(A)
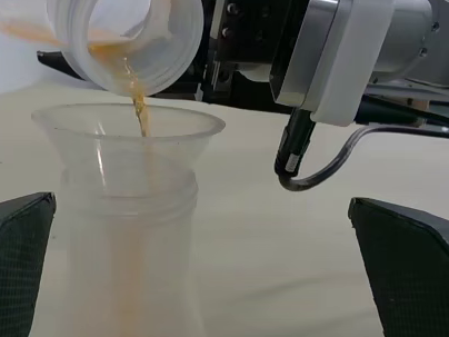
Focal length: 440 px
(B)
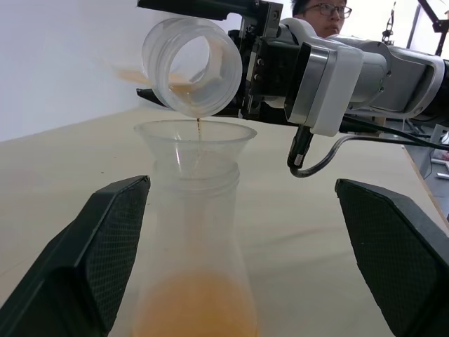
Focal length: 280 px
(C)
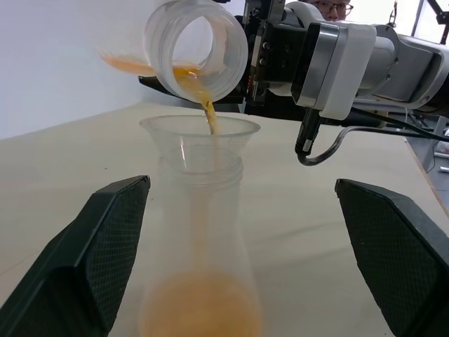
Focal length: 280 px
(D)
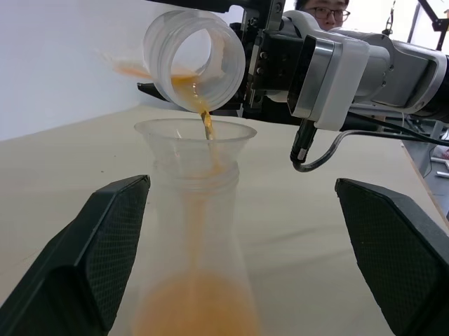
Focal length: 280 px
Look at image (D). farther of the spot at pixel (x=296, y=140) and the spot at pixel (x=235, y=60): the spot at pixel (x=296, y=140)
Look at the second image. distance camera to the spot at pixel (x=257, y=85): 7 inches
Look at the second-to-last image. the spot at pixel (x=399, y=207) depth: 3 inches
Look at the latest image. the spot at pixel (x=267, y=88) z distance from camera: 6 inches
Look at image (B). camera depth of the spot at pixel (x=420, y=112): 9 inches
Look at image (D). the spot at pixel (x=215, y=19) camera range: 6 inches
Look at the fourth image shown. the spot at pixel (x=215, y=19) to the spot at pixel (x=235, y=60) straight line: 1 inch
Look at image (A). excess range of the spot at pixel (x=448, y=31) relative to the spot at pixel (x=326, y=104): 2 inches
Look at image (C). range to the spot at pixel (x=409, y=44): 8 inches
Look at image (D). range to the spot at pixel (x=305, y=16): 7 inches
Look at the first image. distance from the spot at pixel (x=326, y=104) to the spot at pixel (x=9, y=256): 5 inches
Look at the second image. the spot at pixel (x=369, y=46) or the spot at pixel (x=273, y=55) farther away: the spot at pixel (x=369, y=46)
